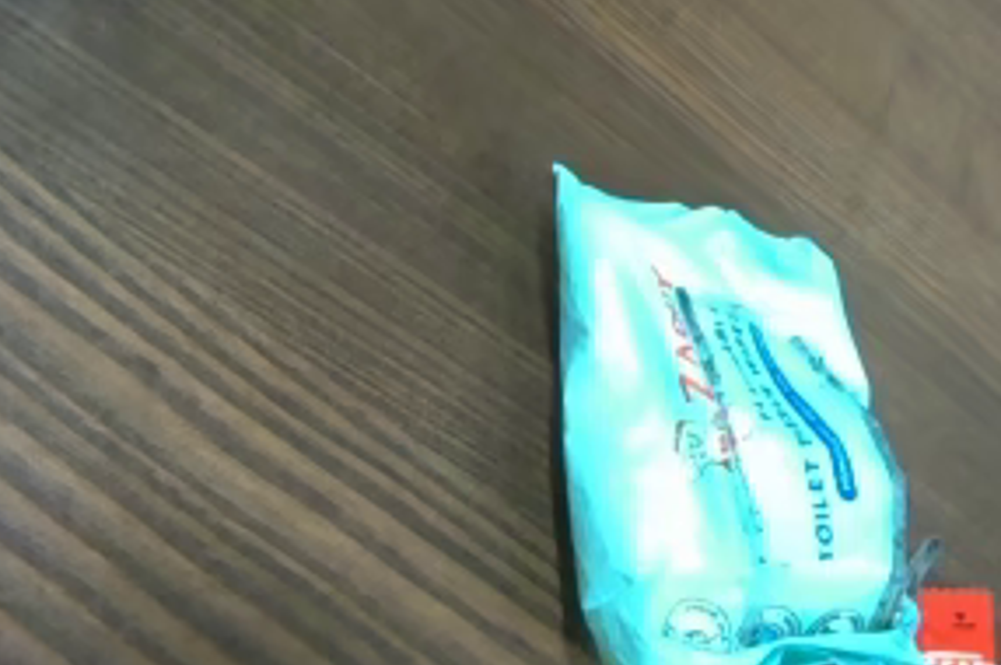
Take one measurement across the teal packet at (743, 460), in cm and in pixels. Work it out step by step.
Actual span ≈ 6.4 cm
Edge pixels: (568, 483), (884, 442)
Apparent span = √((884 − 568)² + (483 − 442)²) = 319 px
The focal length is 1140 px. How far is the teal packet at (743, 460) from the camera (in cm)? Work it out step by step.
Distance = focal length × actual span / apparent span = 1140 × 6.4 / 319 = 22.9 cm
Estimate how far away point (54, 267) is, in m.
0.196
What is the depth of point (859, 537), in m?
0.209
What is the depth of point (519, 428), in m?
0.233
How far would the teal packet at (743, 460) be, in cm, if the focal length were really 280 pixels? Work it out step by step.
Distance = focal length × actual span / apparent span = 280 × 6.4 / 319 = 5.6 cm
